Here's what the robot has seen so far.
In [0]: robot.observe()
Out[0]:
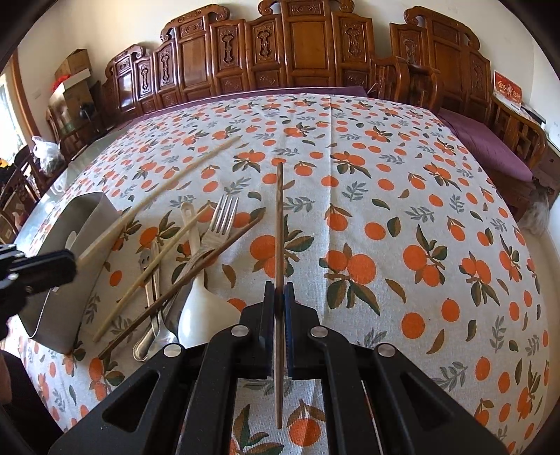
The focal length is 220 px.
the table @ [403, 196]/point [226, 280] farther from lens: The table @ [403, 196]
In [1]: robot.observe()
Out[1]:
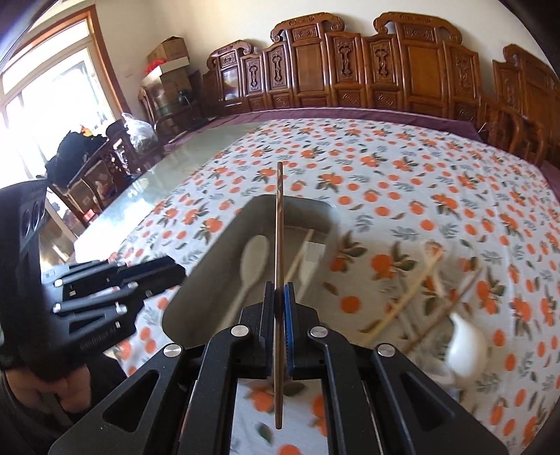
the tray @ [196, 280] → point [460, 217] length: 37.2 cm
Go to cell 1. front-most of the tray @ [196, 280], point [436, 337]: Point [436, 337]
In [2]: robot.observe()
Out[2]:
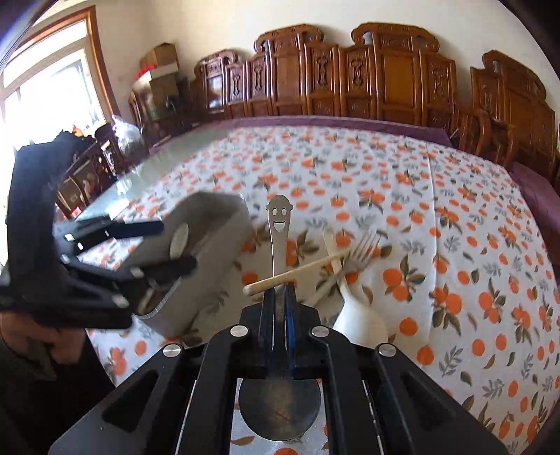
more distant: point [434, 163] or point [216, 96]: Point [216, 96]
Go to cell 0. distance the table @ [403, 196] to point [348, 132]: 17.1 cm
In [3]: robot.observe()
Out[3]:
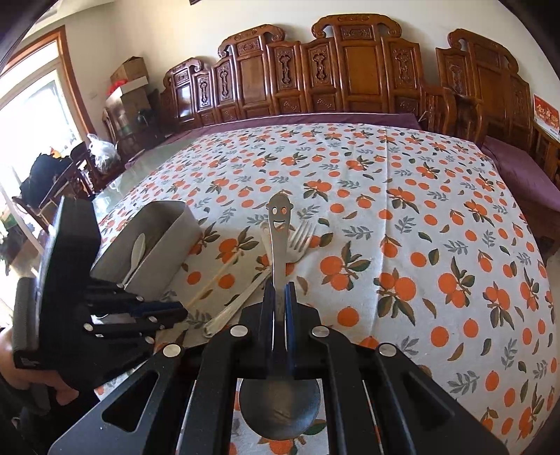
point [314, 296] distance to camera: 21.0 cm
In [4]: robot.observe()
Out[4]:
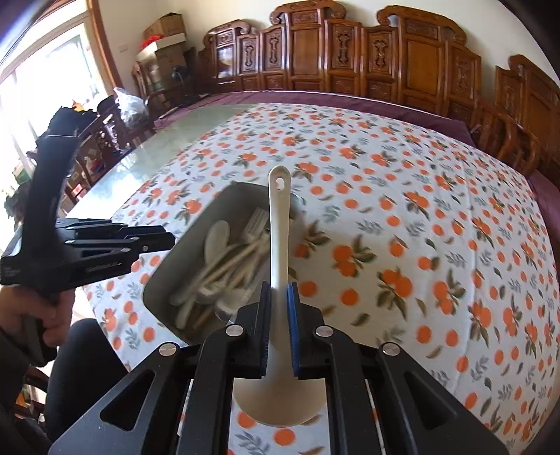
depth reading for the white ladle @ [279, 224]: 13.1 cm
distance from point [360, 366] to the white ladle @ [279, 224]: 9.2 cm
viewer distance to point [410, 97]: 82.9 cm
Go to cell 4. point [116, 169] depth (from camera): 60.9 cm
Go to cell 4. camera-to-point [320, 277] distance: 25.0 cm
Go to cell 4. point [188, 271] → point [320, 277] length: 17.3 cm
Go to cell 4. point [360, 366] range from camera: 5.8 cm
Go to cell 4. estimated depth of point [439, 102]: 73.8 cm
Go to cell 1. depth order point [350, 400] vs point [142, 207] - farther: Point [142, 207]
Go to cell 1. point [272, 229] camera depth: 30.9 cm
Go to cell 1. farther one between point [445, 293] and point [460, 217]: Point [460, 217]
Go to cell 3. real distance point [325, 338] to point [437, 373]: 15.5 cm
